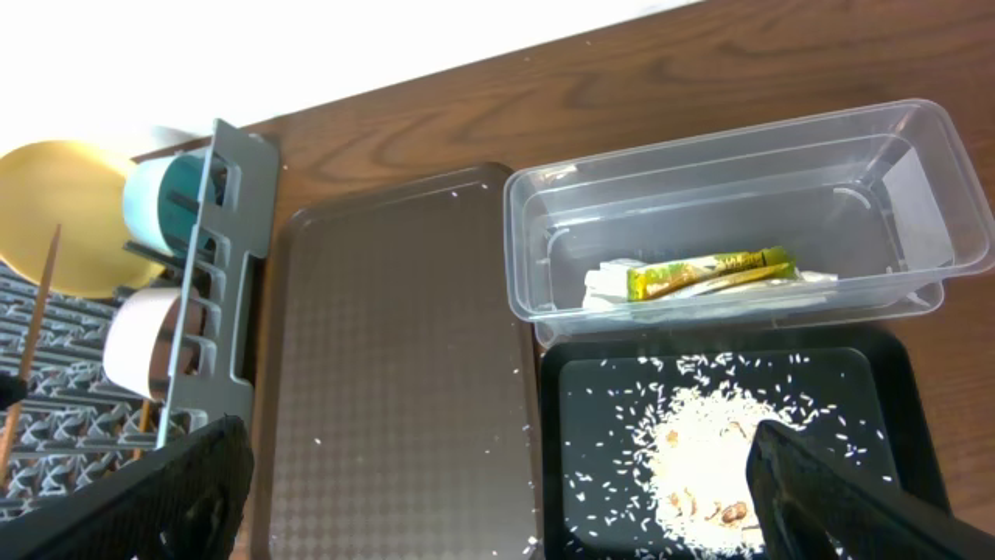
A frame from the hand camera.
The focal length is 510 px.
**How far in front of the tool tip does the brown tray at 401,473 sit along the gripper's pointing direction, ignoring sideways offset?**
Close to 28.3 cm.

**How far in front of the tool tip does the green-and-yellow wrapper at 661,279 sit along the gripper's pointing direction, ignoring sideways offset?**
Close to 31.6 cm.

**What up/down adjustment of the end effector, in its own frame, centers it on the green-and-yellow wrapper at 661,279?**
The up/down move of the end effector in its own frame that lines it up with the green-and-yellow wrapper at 661,279 is 10.7 cm down.

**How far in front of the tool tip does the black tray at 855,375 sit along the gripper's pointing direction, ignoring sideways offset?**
Close to 25.4 cm.

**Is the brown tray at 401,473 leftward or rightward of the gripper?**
I'd say left.

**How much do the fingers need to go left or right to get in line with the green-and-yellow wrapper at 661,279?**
Around 14.0 cm right.

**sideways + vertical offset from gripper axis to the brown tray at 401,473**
The alignment correction needed for the brown tray at 401,473 in the tool frame is 8.8 cm left and 29.4 cm down.

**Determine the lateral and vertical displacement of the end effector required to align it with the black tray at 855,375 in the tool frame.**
Aligning the claw with the black tray at 855,375 in the tool frame takes 28.2 cm right and 16.0 cm down.

